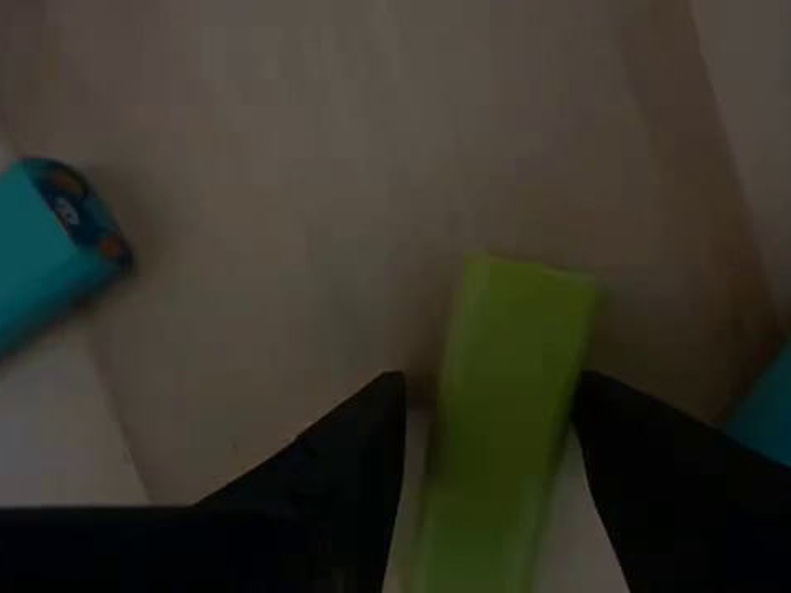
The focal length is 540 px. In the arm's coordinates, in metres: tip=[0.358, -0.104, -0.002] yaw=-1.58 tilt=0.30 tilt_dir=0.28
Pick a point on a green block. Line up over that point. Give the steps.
Green block: pixel (514, 346)
Spot straight below the gripper: (489, 394)
Gap right in the image ≈ 0.005 m
Gap up in the image ≈ 0.012 m
Image right, in the arm's axes = (cos(yaw), sin(yaw)) = (cos(-1.58), sin(-1.58)) = (-0.009, -1.000)
Image up, in the arm's axes = (-sin(yaw), cos(yaw)) = (1.000, -0.009)
Move = gap right × image right + gap up × image up = 0.005 × (-0.009, -1.000) + 0.012 × (1.000, -0.009) = (0.012, -0.005) m
Target = tip + move = (0.358, -0.104) + (0.012, -0.005) = (0.370, -0.109) m
Length of the move = √(0.012² + (-0.005)²) = 0.013 m
Lined up before the move (within 0.02 m)? 0.013 < 0.02, so yes
